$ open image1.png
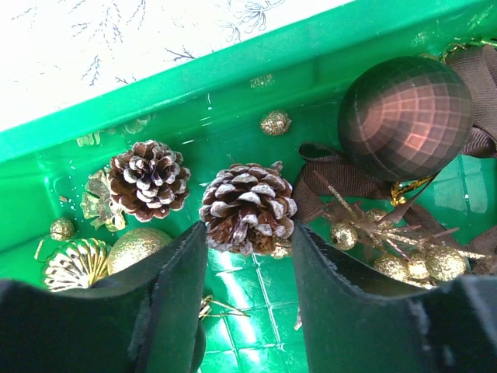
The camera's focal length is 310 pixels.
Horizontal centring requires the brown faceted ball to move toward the left.
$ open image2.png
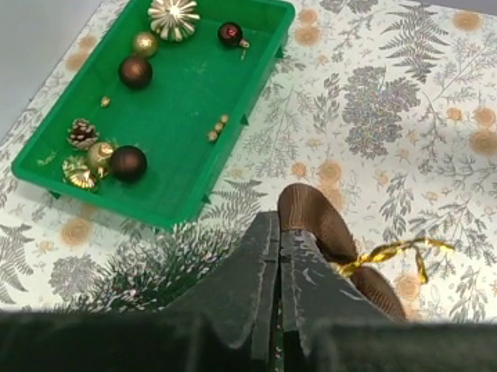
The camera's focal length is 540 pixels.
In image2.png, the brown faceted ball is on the left.
